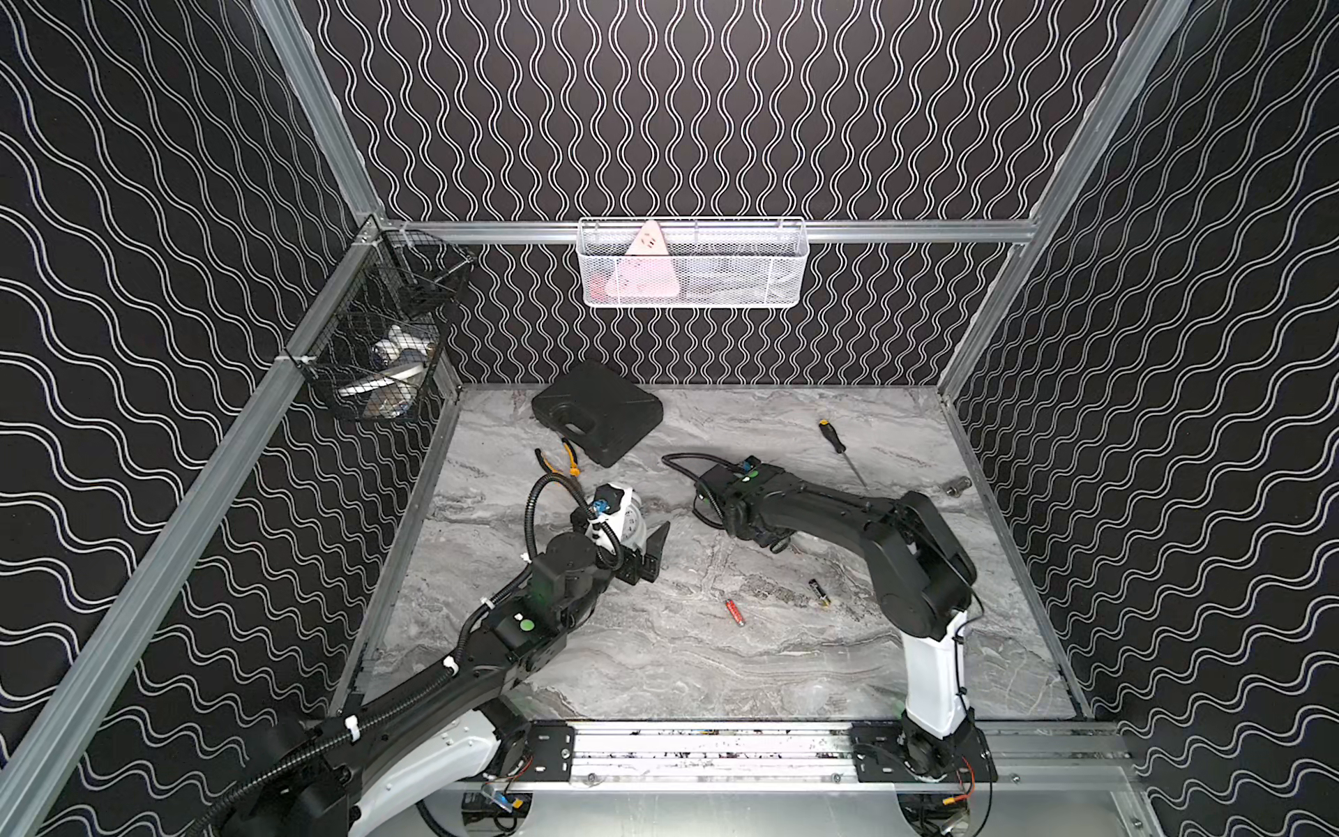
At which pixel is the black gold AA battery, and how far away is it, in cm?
(824, 600), 90.1 cm
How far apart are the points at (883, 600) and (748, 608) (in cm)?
38.6
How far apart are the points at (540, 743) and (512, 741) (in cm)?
13.3
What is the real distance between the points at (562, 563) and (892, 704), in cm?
58.2
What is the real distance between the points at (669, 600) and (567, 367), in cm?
60.8
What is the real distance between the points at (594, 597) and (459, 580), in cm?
39.6
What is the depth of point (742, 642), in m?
0.869
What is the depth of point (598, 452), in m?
1.051
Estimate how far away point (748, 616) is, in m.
0.891
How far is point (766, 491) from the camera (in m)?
0.686
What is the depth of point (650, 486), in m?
1.062
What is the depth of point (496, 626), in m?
0.590
